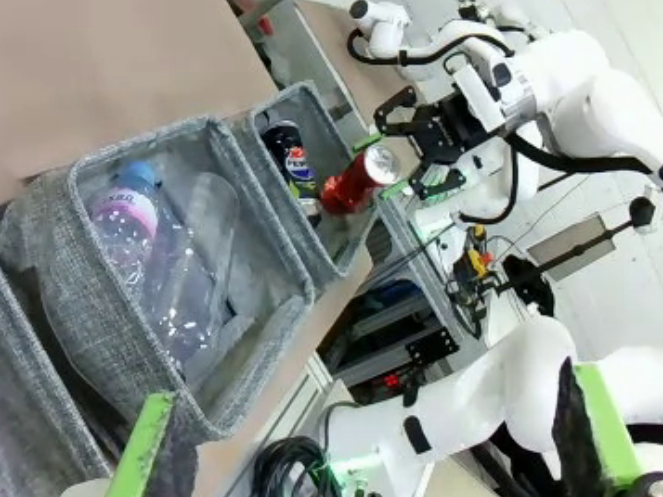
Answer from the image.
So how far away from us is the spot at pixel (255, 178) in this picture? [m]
About 0.675 m from the camera.
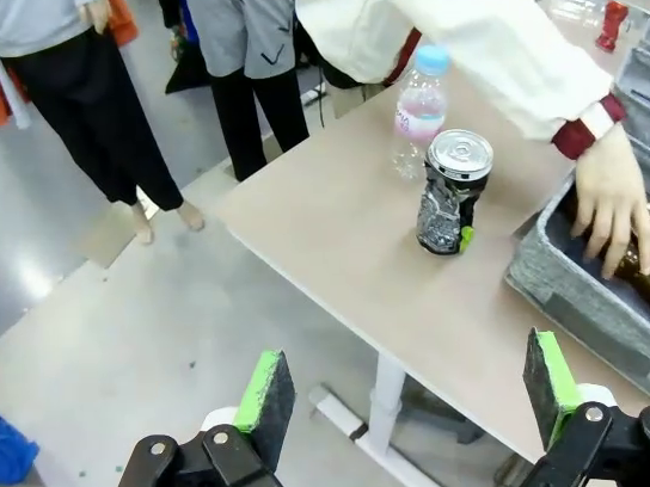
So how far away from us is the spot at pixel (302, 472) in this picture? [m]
About 1.048 m from the camera.
